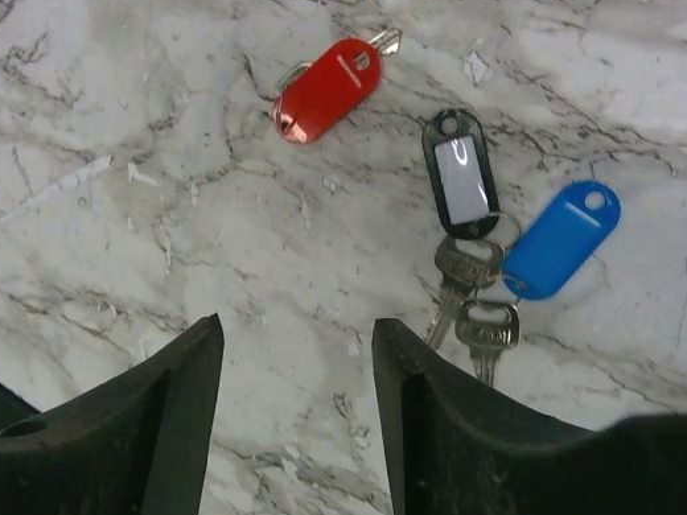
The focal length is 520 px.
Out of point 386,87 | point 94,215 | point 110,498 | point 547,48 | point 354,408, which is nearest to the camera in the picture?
point 110,498

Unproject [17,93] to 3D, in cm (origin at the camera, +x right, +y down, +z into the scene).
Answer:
(-16.5, -8.3, 25.5)

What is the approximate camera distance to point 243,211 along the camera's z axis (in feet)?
0.75

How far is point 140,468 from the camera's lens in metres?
0.07

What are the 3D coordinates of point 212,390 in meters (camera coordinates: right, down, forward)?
(-0.033, 0.033, 0.129)

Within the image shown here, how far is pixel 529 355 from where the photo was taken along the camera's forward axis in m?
0.20

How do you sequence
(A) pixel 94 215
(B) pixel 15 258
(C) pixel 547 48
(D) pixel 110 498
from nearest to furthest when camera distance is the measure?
(D) pixel 110 498
(C) pixel 547 48
(A) pixel 94 215
(B) pixel 15 258

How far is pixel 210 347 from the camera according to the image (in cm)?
12.5

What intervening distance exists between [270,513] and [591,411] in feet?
0.55

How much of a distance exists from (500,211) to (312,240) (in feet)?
0.25

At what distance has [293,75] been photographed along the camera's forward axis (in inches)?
8.14

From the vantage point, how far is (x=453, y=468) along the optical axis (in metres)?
0.07

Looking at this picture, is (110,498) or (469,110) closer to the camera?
(110,498)

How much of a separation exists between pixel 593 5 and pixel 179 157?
0.563 ft

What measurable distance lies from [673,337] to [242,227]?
17.3 centimetres

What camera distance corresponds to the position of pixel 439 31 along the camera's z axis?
7.32 inches

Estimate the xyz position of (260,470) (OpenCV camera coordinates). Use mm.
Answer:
(-43, 110, 265)

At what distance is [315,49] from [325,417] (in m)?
0.16

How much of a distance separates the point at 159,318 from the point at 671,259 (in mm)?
223

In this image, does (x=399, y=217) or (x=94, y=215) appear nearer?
(x=399, y=217)

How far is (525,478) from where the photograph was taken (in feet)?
0.16

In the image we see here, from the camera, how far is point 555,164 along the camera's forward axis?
0.606 ft

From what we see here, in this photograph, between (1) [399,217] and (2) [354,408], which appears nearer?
(1) [399,217]
